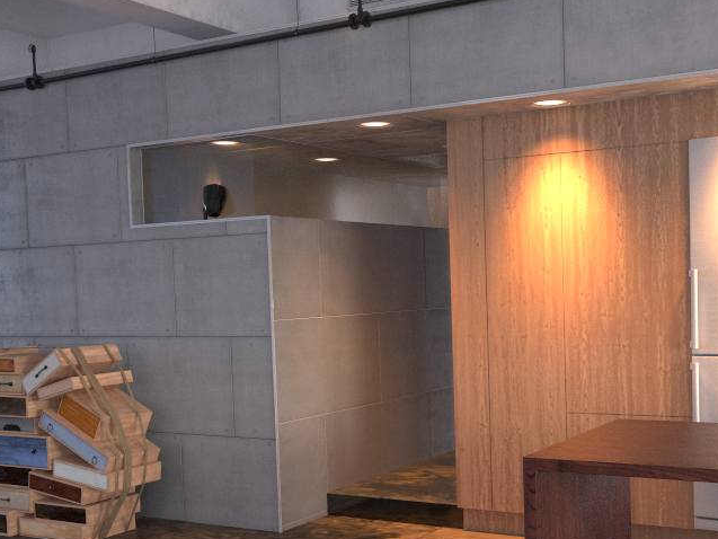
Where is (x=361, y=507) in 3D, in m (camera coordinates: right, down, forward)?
(0.01, 1.70, 7.04)

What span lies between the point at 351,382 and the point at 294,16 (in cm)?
284

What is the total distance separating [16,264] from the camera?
26.9ft

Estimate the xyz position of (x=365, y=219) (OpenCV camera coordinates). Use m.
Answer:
(0.06, -0.40, 8.12)

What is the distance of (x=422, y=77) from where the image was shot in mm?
6118

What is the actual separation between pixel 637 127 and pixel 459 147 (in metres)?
1.20

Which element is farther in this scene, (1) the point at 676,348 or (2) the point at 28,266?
(2) the point at 28,266

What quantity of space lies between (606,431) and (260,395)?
118 inches

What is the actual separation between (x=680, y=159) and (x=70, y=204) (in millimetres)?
4560

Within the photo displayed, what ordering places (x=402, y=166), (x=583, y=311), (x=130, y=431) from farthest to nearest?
(x=402, y=166) > (x=130, y=431) > (x=583, y=311)

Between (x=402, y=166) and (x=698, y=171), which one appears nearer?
(x=698, y=171)

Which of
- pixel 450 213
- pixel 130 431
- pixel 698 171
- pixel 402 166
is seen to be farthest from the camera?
pixel 402 166

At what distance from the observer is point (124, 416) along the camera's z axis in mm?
6875

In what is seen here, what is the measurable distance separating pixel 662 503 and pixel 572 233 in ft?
5.65

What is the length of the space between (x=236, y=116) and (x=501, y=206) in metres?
1.92

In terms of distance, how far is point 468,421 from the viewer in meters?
6.49

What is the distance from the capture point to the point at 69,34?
367 inches

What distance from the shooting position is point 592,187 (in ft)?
19.7

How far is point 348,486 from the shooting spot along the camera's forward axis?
7398 mm

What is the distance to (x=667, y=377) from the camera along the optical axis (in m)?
5.75

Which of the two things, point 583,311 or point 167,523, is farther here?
point 167,523

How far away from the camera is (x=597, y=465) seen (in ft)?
12.1

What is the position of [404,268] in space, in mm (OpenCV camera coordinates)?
(371, -4, 8211)
